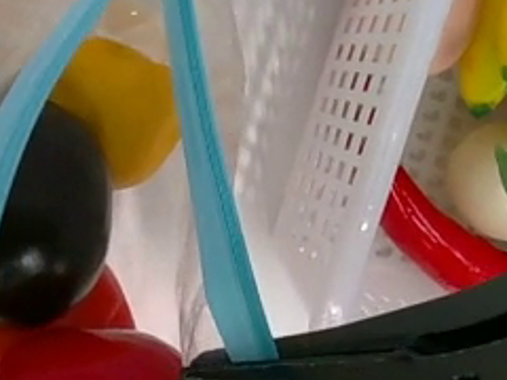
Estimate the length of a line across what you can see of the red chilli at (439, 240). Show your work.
Actual size ≈ 2.6 cm
Edges: (420, 266), (455, 221)
Size in the image = √((455 - 420)² + (266 - 221)²) = 57 px
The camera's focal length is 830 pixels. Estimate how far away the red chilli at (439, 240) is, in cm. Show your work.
Depth = focal length · actual size / size in the image = 830 · 2.6 / 57 = 37.9 cm
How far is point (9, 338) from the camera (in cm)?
22.1
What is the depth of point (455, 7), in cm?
30.2
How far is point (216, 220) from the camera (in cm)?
17.6
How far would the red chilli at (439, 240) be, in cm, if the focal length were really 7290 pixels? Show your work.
Depth = focal length · actual size / size in the image = 7290 · 2.6 / 57 = 332.5 cm
